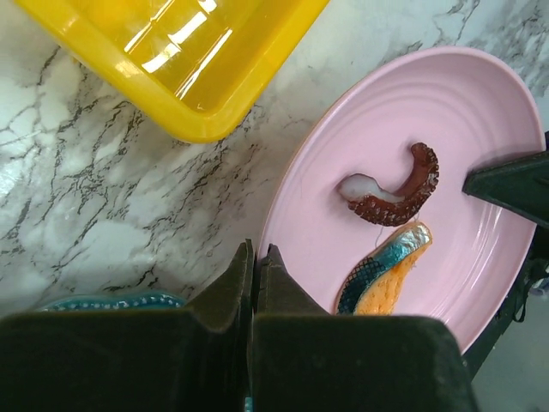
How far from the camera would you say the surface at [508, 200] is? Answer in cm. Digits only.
20
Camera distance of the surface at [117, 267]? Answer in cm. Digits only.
19
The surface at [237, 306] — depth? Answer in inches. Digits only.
3
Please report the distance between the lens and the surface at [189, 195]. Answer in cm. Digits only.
20
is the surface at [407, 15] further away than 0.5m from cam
no
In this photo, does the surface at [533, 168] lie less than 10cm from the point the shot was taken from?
no
